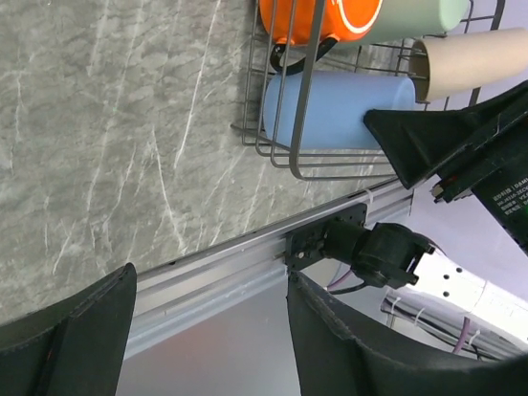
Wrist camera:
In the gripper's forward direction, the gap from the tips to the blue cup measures 8.8 inches.
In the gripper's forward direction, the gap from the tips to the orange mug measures 10.7 inches.
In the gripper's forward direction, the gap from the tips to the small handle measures 10.4 inches.
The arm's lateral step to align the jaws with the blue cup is 4.1 inches to the right.
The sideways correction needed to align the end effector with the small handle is 3.7 inches to the right.
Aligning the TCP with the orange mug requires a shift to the right.
